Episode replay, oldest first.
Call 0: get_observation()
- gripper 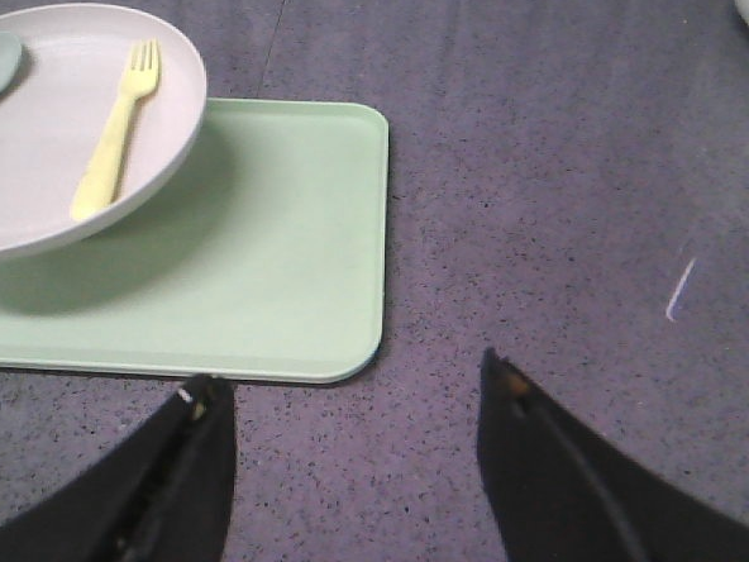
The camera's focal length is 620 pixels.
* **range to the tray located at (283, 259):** 400 millimetres.
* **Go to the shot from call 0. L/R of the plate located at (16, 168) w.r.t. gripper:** Left.
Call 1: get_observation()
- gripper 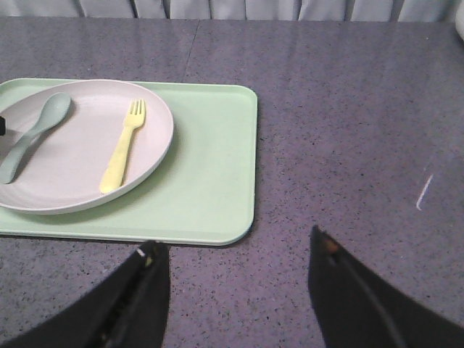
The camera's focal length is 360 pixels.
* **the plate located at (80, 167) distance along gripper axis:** 283 millimetres.
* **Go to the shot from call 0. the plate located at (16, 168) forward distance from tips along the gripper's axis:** 344 millimetres.
